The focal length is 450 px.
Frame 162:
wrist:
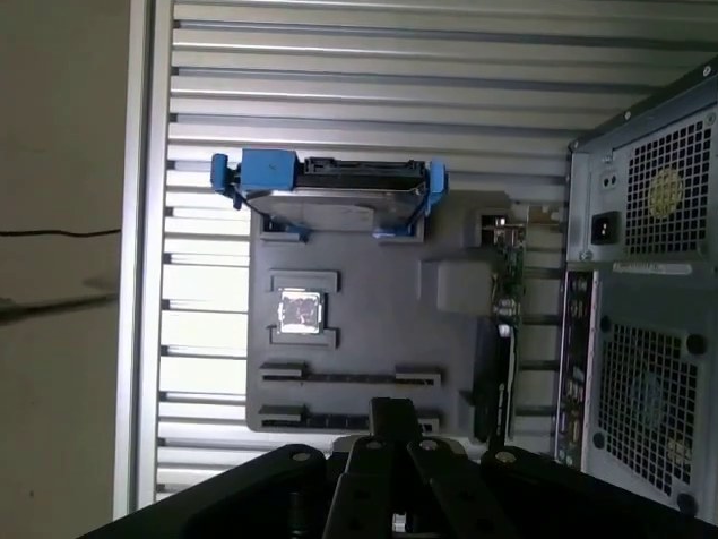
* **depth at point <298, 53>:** 37.7cm
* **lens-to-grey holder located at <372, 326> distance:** 37.0cm
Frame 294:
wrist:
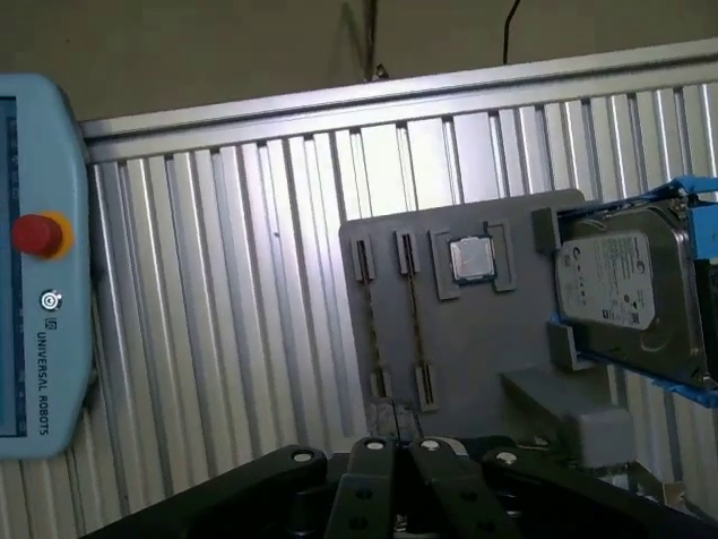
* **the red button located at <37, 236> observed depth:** 31.7cm
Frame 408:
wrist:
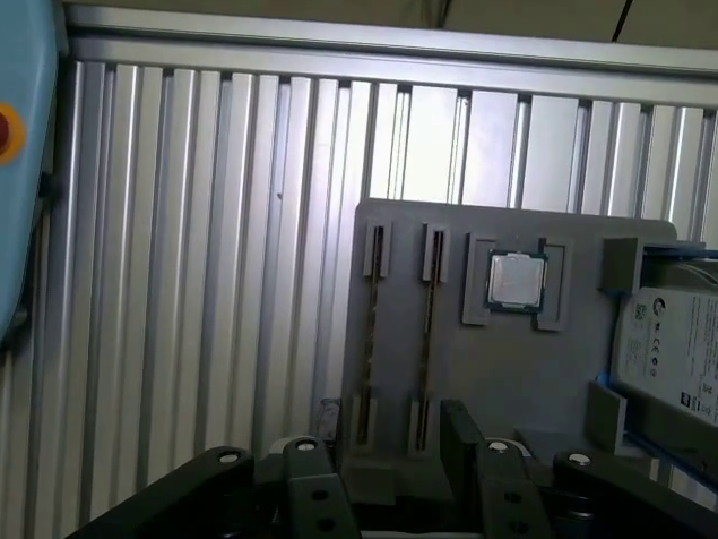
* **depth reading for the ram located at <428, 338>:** 28.7cm
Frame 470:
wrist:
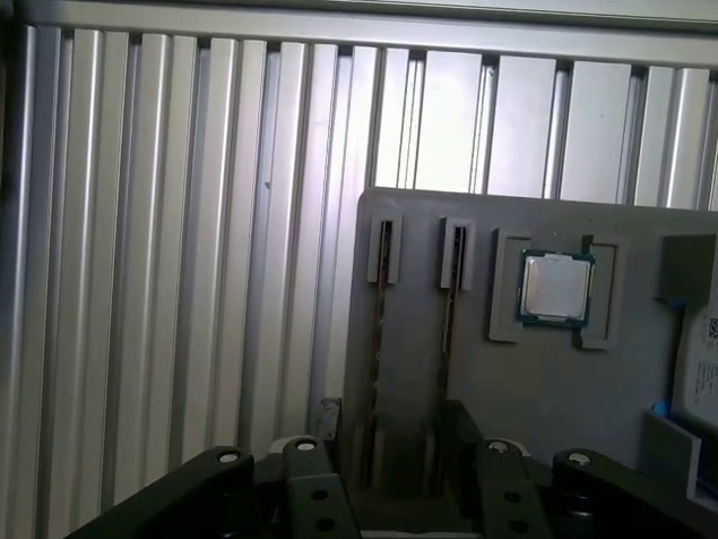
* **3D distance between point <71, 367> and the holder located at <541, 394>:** 26.8cm
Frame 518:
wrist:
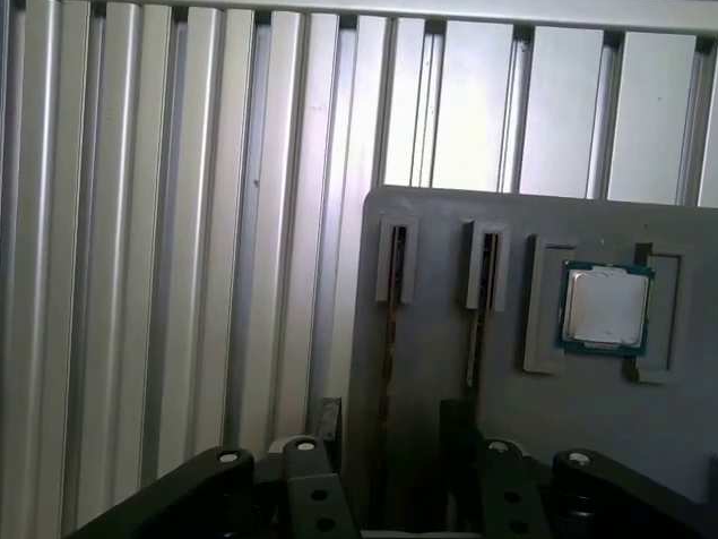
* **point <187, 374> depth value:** 21.3cm
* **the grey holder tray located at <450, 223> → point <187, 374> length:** 14.1cm
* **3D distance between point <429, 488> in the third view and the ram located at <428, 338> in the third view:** 10.1cm
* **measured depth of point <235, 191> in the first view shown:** 23.7cm
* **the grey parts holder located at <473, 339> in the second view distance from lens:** 36.9cm
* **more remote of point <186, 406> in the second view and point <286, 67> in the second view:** point <286, 67> in the second view
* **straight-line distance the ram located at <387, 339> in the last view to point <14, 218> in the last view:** 19.1cm
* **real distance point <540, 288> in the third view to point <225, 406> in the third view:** 22.2cm
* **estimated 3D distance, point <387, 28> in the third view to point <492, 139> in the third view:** 9.9cm
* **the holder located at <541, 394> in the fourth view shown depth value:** 23.5cm
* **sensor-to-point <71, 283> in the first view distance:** 117.6cm
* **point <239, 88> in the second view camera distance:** 115.5cm
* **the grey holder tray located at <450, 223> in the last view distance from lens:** 19.3cm
